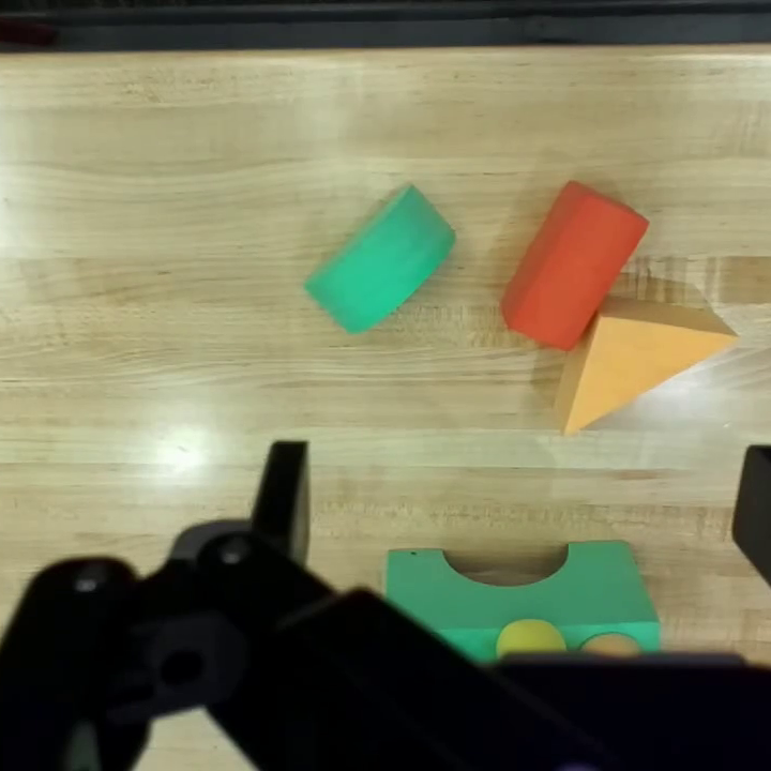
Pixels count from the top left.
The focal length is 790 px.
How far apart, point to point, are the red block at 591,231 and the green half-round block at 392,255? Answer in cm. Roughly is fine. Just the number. 10
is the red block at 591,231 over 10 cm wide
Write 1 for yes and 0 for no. 0
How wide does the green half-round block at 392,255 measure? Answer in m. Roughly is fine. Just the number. 0.04
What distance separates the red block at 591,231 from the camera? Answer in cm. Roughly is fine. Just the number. 37
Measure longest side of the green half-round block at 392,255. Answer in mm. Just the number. 77
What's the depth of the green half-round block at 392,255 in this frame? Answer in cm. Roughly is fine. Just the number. 38
